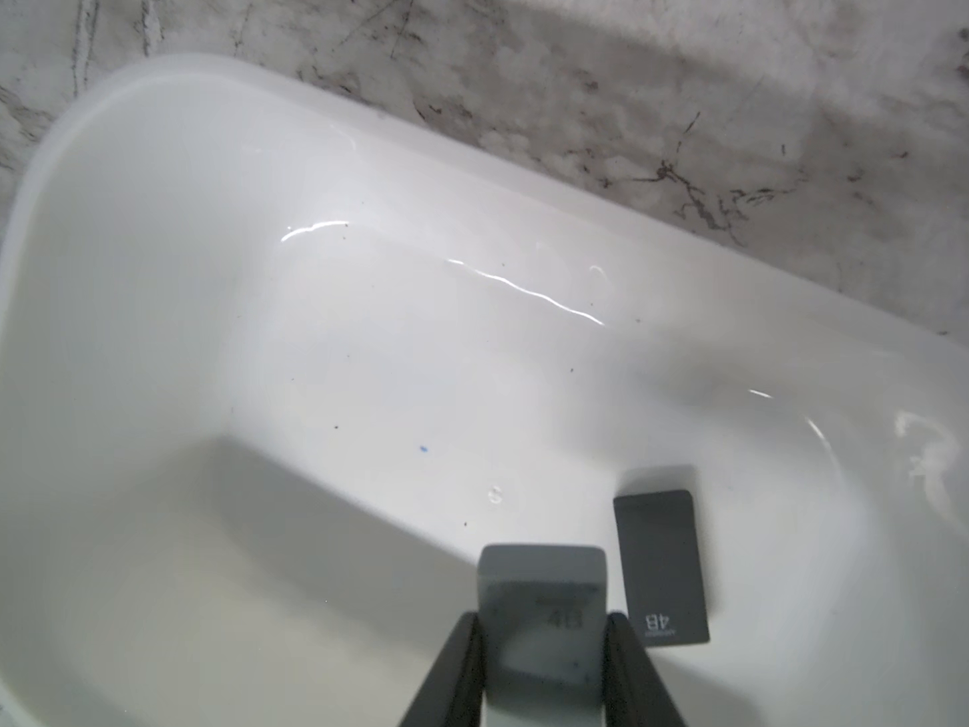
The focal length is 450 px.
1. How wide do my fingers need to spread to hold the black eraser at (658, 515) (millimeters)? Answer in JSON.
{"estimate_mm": 25}
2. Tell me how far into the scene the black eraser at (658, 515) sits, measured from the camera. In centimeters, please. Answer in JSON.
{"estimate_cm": 14.1}
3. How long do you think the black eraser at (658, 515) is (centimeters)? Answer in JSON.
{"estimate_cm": 4.7}
